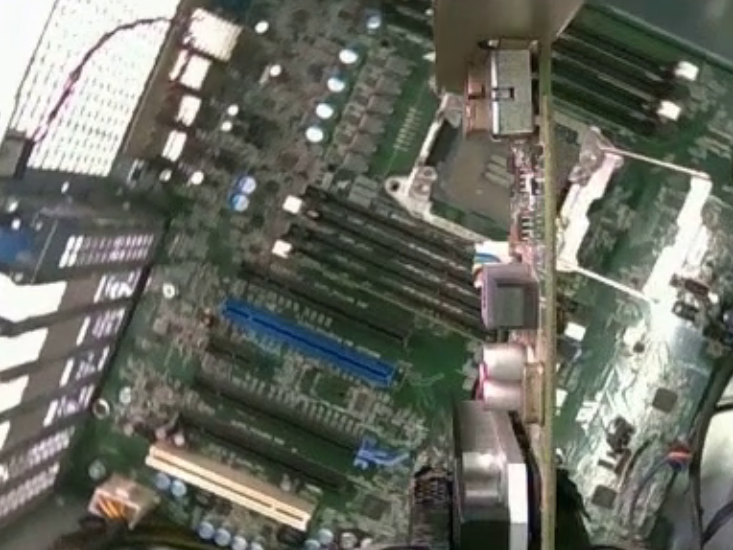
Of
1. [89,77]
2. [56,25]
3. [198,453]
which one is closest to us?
[56,25]

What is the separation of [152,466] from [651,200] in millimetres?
283

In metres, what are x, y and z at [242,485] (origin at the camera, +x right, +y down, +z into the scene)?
(-0.059, 0.103, 0.378)

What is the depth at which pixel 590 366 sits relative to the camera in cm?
36.7

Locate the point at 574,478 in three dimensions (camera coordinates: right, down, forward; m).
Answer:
(0.105, 0.103, 0.372)

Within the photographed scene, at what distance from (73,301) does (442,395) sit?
173 mm

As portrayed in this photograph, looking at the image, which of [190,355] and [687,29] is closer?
[687,29]

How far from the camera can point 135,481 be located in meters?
0.397

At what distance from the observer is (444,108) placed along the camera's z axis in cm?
36.5

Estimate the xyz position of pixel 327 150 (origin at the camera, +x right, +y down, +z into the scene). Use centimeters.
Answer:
(-1.8, -6.1, 37.6)

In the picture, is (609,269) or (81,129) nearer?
(81,129)

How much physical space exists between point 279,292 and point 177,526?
132mm

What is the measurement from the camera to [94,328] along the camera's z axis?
1.185 feet

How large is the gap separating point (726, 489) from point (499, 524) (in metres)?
0.317

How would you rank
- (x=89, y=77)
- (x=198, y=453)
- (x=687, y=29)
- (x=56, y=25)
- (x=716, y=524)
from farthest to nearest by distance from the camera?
(x=198, y=453)
(x=716, y=524)
(x=687, y=29)
(x=89, y=77)
(x=56, y=25)

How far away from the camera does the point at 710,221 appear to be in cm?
35.4

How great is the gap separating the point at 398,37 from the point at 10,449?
251mm

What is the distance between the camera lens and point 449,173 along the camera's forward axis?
36.7 centimetres

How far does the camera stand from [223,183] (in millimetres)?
384

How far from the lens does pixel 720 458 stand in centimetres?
37.1

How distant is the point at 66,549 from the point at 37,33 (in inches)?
8.62

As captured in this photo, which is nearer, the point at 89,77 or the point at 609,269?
the point at 89,77

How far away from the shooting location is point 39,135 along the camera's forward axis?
0.269 metres
